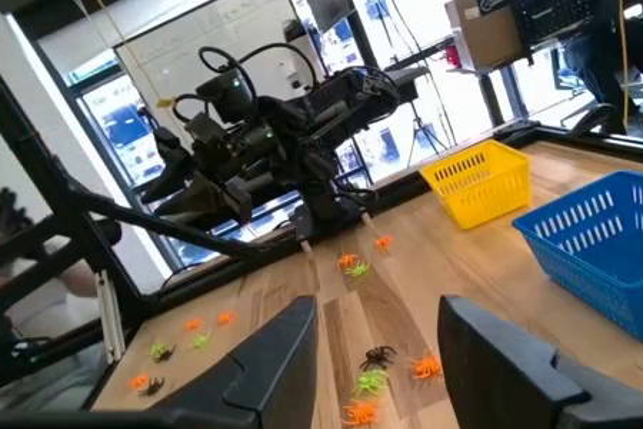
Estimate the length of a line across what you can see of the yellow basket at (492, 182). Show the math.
Physical span ≈ 10.7 cm
Edges: (441, 201), (527, 163)
Span in the image = sqrt((527 - 441)^2 + (201 - 163)^2) = 94 px
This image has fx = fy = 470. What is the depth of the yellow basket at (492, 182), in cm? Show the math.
Distance = focal length * physical span / span in the image = 470 * 10.7 / 94 = 53.5 cm
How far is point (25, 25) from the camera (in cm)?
282.2
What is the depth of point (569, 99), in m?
3.33
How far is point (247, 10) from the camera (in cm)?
273.6
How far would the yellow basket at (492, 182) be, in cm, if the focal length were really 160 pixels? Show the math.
Distance = focal length * physical span / span in the image = 160 * 10.7 / 94 = 18.2 cm
